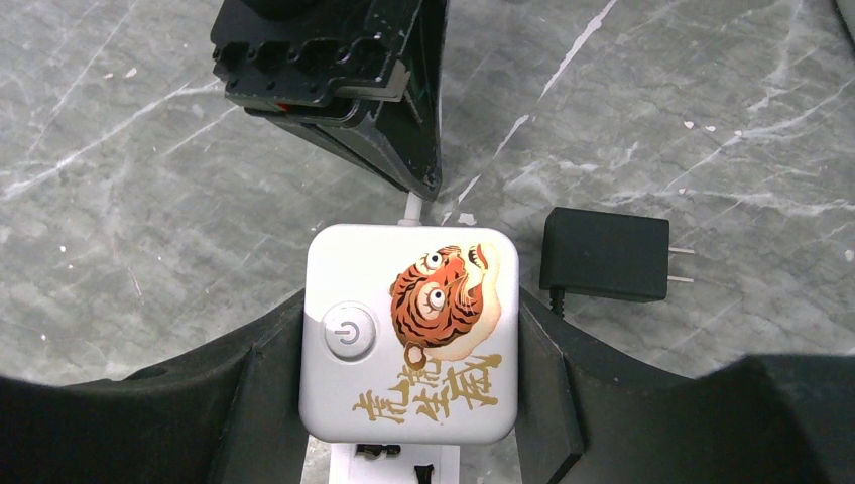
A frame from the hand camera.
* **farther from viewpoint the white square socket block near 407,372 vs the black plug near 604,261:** the black plug
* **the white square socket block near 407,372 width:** 2.1 in
